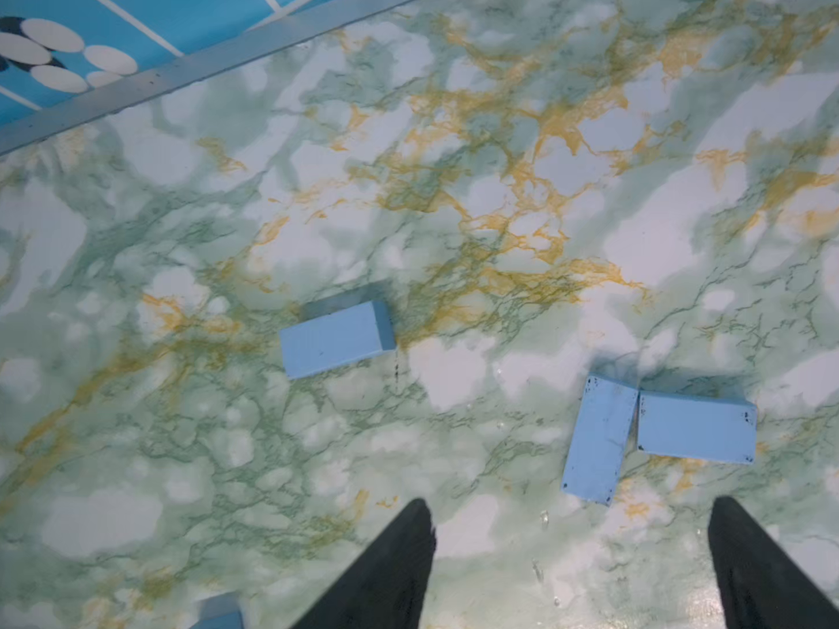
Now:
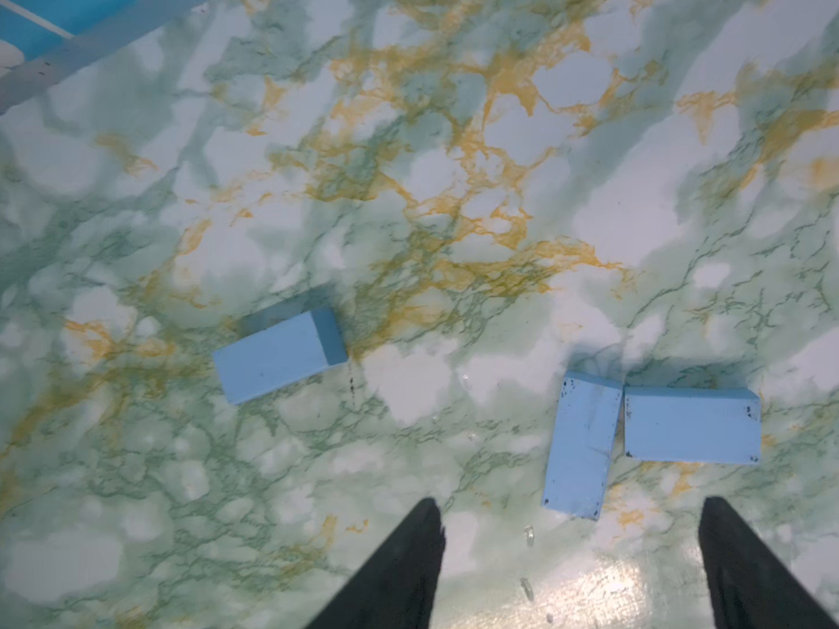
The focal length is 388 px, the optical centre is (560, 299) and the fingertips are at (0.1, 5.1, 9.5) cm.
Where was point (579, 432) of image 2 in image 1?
[599, 425]
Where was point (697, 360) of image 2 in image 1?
[703, 372]
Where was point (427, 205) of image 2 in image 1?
[480, 221]
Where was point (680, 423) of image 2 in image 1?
[687, 423]
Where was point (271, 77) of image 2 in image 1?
[357, 104]
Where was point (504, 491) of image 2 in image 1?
[525, 477]
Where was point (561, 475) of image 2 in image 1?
[580, 462]
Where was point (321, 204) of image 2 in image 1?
[388, 212]
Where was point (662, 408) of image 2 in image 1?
[672, 409]
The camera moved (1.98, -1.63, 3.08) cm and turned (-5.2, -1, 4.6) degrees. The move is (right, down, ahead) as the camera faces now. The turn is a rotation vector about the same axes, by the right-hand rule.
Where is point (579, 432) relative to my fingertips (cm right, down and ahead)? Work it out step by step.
Match in image 1: (599, 425)
Lens distortion: small
Without the rotation = (599, 425) rotated by (5.2, 1, -4.6) degrees = (613, 384)
Shift in y = 384 - 432 = -48 px
Pixels from centre = 384 - 299 = 85 px
Depth = (focal length * move down - pixels from centre * move ahead) / shift = (388 * (-1.63) - 85 * 3.08) / (-48) = (-632.44 - 261.8) / (-48) = -894.24 / (-48) = 18.6 cm
Right of the camera ~ 0.9 cm
Down from the camera ~ 6.0 cm
From the fingertips = (right, down, depth) - fingertips = (0.9, 6.0, 18.6) - (0.1, 5.1, 9.5) = (0.8, 0.9, 9.1) cm
Between the fingers? no
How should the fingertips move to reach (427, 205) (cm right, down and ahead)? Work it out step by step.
Match in image 1: (480, 221)
Lens distortion: small
Without the rotation = (480, 221) rotated by (5.2, 1, -4.6) degrees = (478, 191)
Shift in x = 478 - 427 = 51 px
Pixels from centre = 478 - 560 = -82 px
Depth = (focal length * move right - pixels from centre * move ahead) / shift = (388 * 1.98 - (-82) * 3.08) / 51 = (768.24 - (-252.56)) / 51 = 1020.8 / 51 = 20.0 cm
Right of the camera ~ -6.9 cm
Down from the camera ~ -4.6 cm
From the fingertips = (right, down, depth) - fingertips = (-6.9, -4.6, 20.0) - (0.1, 5.1, 9.5) = (-7.0, -9.7, 10.5) cm
Between the fingers? no
